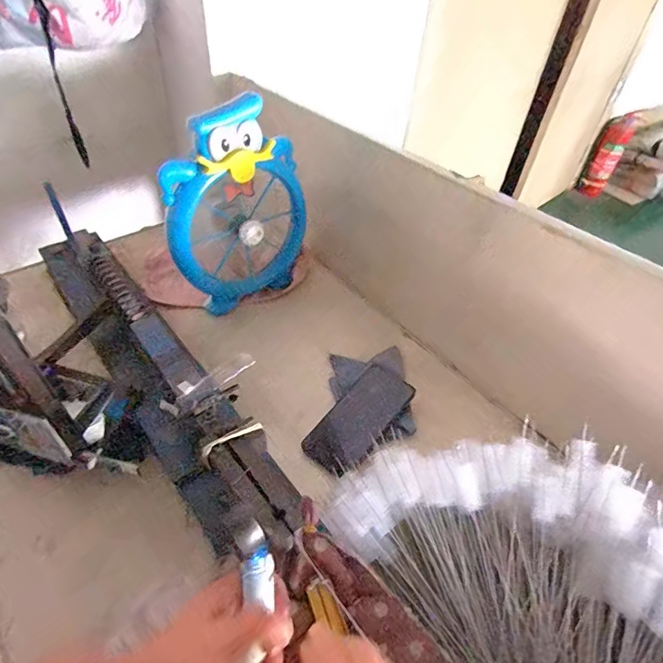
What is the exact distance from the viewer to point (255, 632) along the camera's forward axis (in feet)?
1.032

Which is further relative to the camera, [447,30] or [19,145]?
[447,30]

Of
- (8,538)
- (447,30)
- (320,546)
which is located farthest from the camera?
(447,30)

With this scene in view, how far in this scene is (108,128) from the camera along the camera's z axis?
1135 millimetres

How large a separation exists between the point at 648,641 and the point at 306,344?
513 millimetres

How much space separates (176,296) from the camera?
758 millimetres

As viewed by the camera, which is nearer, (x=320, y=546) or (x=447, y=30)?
(x=320, y=546)

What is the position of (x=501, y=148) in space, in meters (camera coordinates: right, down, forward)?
(0.841, -0.906, 2.167)

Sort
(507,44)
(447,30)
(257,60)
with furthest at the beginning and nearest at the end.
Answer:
(507,44) > (447,30) > (257,60)

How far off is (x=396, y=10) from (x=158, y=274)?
1066mm

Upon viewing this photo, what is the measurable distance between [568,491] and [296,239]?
1.766ft

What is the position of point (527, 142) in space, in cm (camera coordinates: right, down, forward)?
(95.7, -92.4, 213.6)

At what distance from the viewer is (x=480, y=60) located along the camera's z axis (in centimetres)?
176.0

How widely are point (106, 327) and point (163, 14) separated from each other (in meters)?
0.737

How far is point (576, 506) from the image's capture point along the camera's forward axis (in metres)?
0.377

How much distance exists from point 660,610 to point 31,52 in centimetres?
129.7

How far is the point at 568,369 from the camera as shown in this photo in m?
0.535

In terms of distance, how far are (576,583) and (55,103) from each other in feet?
4.107

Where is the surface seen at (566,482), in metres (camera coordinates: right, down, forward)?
(0.204, 0.130, 0.379)

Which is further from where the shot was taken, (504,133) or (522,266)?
(504,133)

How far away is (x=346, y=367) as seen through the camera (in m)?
0.660

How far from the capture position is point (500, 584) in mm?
394

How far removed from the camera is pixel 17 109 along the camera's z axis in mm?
977
